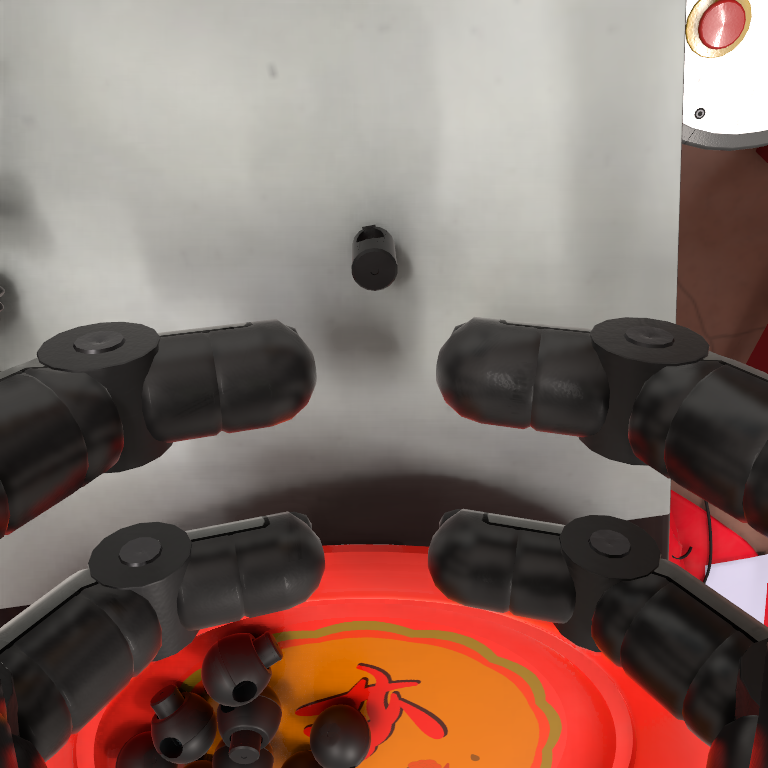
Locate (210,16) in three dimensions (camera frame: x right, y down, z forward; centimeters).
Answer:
(-2.9, -6.2, 12.3)

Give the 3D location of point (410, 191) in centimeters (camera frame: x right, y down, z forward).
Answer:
(0.5, -3.7, 14.1)

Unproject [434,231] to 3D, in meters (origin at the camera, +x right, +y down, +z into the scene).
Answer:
(0.010, -0.030, 0.146)

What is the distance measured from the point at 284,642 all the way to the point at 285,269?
11.8cm

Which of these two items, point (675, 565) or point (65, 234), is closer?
point (675, 565)

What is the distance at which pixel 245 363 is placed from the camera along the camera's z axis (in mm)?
102

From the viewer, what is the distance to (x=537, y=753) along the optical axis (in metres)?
0.250

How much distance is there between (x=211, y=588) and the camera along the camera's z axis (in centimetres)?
11.6

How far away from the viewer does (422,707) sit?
23.4 cm

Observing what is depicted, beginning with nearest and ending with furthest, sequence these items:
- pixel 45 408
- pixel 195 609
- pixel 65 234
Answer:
pixel 45 408
pixel 195 609
pixel 65 234

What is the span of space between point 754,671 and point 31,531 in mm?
165

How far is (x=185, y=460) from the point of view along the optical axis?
0.575 feet

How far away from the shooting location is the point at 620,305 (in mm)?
156

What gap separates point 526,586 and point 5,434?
8.0 centimetres

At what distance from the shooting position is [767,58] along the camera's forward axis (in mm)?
556

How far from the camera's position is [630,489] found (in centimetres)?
18.5

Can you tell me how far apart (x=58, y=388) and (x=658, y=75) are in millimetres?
113

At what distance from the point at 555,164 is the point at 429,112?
26 millimetres

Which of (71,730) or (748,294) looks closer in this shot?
(71,730)

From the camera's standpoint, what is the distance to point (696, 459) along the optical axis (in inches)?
3.52

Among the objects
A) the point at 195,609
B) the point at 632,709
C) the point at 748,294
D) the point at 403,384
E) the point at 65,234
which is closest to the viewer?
the point at 195,609

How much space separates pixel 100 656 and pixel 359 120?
9.8cm

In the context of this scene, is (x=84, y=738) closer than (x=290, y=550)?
No
